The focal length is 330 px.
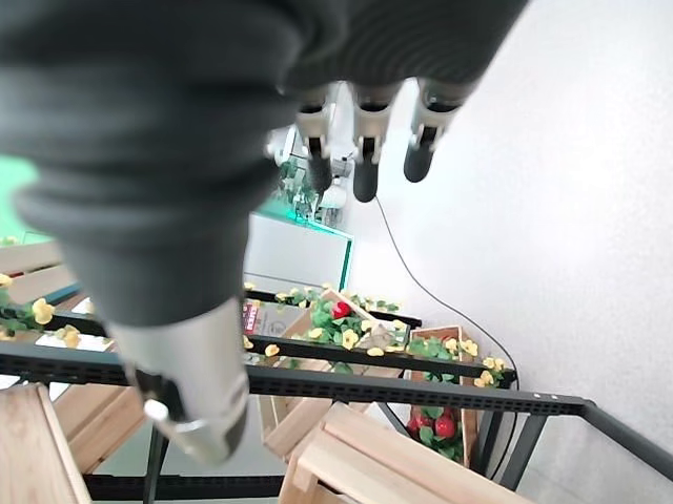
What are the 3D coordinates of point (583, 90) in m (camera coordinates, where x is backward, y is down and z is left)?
(-0.779, -0.411, -0.617)

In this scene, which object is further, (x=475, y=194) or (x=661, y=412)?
(x=475, y=194)

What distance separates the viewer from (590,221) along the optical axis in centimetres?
71.7

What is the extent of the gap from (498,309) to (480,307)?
6.2cm

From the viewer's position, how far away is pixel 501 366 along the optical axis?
77.6 centimetres

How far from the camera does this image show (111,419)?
0.531 m

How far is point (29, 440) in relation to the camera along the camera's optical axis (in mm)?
280

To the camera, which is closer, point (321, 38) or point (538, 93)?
point (321, 38)

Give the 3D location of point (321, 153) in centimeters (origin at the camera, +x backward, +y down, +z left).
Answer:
(-17.2, -5.8, 0.0)

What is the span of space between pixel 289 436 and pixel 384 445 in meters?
0.333

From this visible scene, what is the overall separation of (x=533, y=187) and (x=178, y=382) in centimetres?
99.7

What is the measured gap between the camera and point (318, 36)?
0.062m

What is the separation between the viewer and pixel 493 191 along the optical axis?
0.970 metres

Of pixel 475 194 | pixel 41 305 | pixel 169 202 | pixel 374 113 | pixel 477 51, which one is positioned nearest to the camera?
pixel 169 202

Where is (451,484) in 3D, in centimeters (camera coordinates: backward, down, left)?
(-37.0, 24.4, -14.6)

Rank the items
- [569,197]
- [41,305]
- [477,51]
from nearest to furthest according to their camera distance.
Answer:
[477,51] < [41,305] < [569,197]

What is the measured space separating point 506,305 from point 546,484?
0.397 m

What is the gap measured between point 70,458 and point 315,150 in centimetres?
32.1

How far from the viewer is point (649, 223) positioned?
61.6 cm

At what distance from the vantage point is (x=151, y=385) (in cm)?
7.2

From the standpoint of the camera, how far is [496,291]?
2.951 feet

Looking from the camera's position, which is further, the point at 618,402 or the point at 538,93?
the point at 538,93

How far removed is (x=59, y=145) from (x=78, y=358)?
1.367ft
